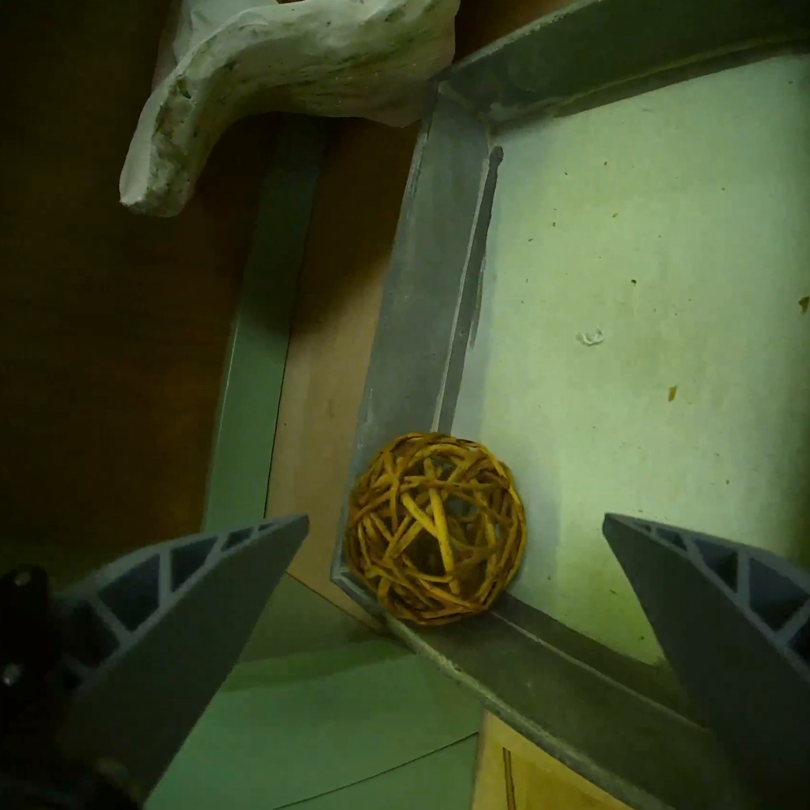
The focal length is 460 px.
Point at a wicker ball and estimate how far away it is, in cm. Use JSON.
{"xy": [434, 537], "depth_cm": 15.6}
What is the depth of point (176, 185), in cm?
20.2
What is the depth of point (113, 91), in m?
0.323
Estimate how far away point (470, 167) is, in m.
0.250
